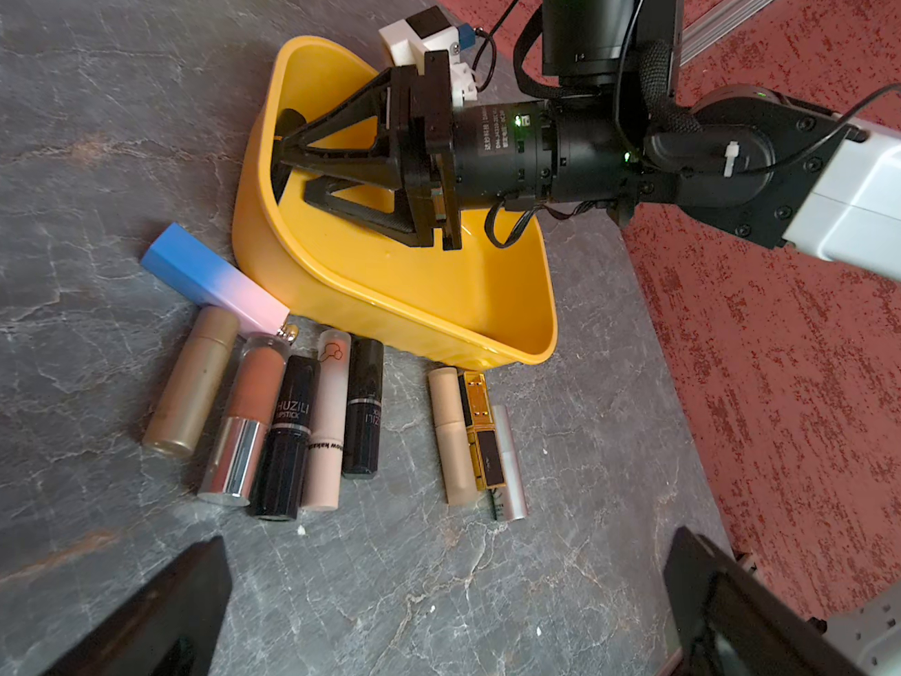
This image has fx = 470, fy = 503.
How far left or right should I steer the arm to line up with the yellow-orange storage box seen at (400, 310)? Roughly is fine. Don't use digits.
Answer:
Three centimetres to the left.
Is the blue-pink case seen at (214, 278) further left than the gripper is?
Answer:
Yes.
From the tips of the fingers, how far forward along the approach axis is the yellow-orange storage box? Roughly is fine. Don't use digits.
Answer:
Sixteen centimetres.
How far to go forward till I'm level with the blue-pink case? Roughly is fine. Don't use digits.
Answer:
Fifteen centimetres.
